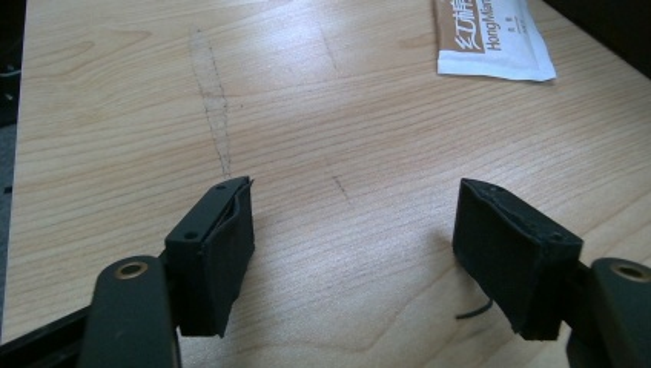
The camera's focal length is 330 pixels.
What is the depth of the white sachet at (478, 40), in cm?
15.7
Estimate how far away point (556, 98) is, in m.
0.137
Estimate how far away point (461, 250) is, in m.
0.099
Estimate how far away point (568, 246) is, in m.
0.060
